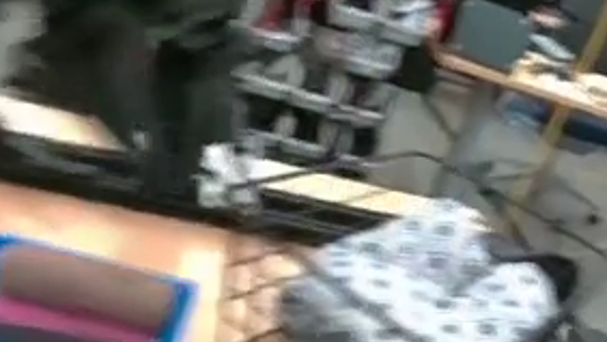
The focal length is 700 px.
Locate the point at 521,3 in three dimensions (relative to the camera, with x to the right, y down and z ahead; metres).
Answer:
(0.722, -0.550, 2.250)

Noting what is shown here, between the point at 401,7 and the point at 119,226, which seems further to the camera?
the point at 401,7

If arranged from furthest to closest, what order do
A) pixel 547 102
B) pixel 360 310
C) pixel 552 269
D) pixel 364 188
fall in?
1. pixel 547 102
2. pixel 364 188
3. pixel 552 269
4. pixel 360 310

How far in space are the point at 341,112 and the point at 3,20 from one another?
6.986 feet

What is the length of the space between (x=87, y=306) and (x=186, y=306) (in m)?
0.060

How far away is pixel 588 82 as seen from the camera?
2.620m

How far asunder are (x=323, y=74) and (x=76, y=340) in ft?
6.753

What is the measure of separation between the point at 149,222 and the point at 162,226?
12mm

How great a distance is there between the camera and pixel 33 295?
447 mm

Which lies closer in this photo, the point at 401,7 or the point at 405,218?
the point at 405,218

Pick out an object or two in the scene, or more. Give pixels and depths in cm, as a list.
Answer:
- pink roll [20, 312]: 44.4 cm
- brown roll [95, 287]: 44.6 cm
- pale patterned fabric pack [429, 312]: 51.0 cm

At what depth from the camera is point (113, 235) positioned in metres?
0.614

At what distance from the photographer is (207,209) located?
67.4 cm

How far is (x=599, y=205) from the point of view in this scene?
3.742 metres

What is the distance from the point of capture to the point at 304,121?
2.461m

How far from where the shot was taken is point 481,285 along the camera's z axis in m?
0.563

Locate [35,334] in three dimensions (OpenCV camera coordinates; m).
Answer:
(-0.160, 0.100, 0.430)

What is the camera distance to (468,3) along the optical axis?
2.230 meters
